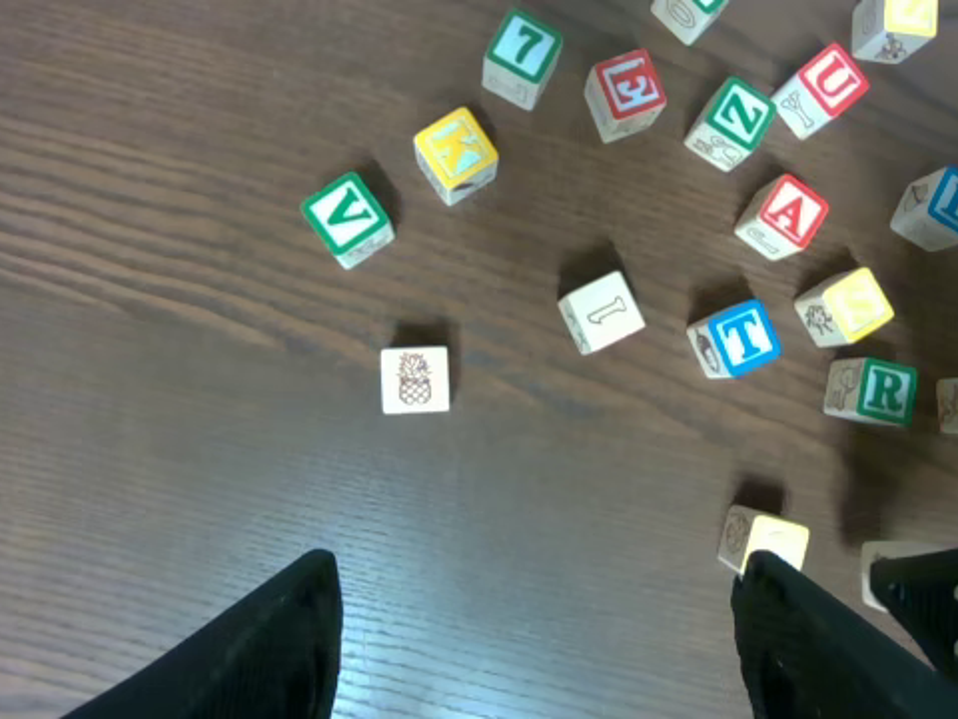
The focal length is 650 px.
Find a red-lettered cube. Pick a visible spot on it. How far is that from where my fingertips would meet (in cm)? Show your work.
Where the fingertips would meet: at (526, 589), depth ~ 9.5 cm
Red-lettered cube: at (789, 210), depth ~ 32.5 cm
Ahead = object depth - fingertip depth = 32.5 - 9.5 = 23.0 cm
Right of the fingertips ~ 13.0 cm
Down from the fingertips ~ -10.9 cm
Distance = sqrt(ahead**2 + right**2 + down**2) = sqrt(23.0**2 + 13.0**2 + (-10.9)**2) = 28.6 cm
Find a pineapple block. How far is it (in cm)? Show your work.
Location: (416, 366)
Edge pixels: (381, 381), (447, 379)
Span in pixels = sqrt((447 - 381)**2 + (381 - 379)**2) = 66 px
Actual span ~ 3.0 cm
Depth = focal length * actual span / span in pixels = 650 * 3.0 / 66 = 29.5 cm
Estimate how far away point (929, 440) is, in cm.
36.1
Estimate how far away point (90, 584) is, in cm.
30.5
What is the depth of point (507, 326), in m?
0.34
